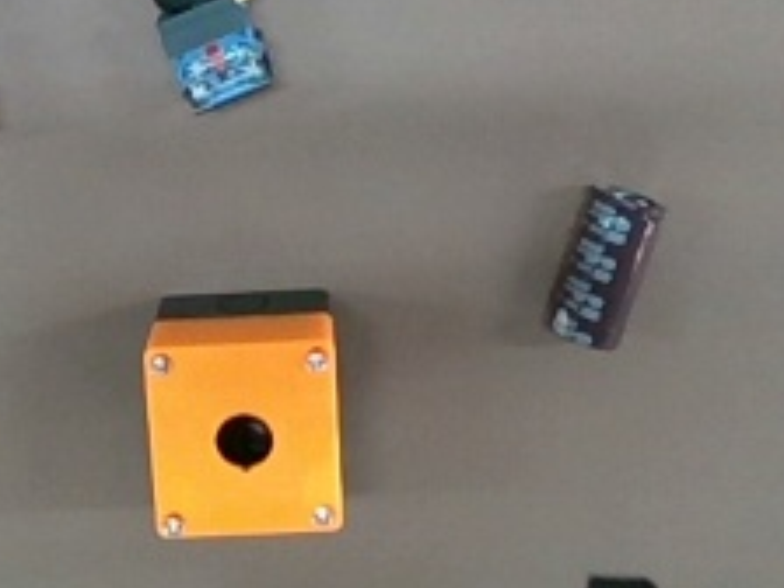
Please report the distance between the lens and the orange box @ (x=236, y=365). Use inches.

20 in

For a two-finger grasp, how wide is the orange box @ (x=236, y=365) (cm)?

7 cm

